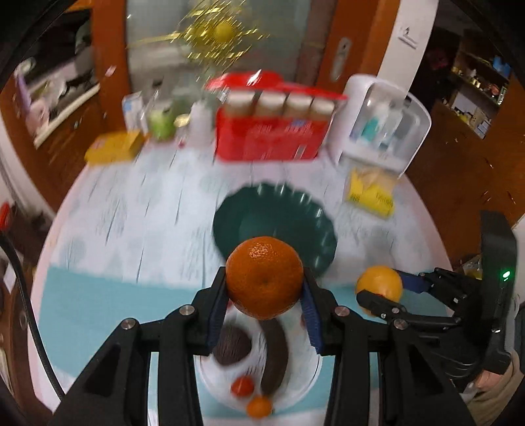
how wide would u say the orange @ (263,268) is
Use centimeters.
4.1 centimeters.
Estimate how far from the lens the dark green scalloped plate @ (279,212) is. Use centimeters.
42.4 centimeters.
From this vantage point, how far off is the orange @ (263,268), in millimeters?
98 millimeters.
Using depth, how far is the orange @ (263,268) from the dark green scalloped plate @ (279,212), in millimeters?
331 millimeters.
